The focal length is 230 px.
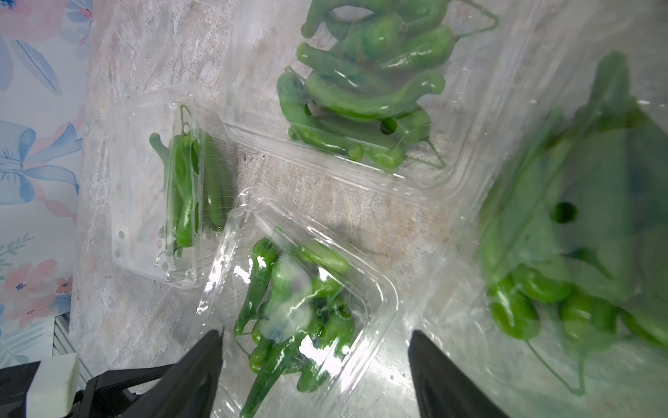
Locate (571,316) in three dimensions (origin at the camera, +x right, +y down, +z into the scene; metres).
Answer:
(0.123, 0.049, 0.115)

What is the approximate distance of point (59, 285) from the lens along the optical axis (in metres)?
0.537

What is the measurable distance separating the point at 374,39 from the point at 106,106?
47.3cm

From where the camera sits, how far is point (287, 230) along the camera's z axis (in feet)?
0.771

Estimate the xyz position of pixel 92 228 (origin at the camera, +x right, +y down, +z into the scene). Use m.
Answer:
(-0.427, 0.034, 0.437)

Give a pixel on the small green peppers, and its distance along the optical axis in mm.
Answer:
(365, 98), 147 mm

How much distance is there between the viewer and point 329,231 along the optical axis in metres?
0.214

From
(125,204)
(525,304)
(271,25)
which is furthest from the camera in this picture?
(125,204)

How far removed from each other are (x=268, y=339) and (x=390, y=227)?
0.137 m

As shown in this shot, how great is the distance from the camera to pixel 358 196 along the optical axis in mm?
201

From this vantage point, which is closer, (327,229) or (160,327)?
(327,229)

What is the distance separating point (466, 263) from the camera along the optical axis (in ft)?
0.550

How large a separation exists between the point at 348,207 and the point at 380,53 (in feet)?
0.353

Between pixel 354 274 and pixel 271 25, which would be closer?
pixel 354 274

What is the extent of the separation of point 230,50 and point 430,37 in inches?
8.45

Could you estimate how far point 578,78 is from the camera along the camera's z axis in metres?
0.136

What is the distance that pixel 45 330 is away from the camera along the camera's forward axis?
1.793 ft

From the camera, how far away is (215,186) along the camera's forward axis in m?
0.249
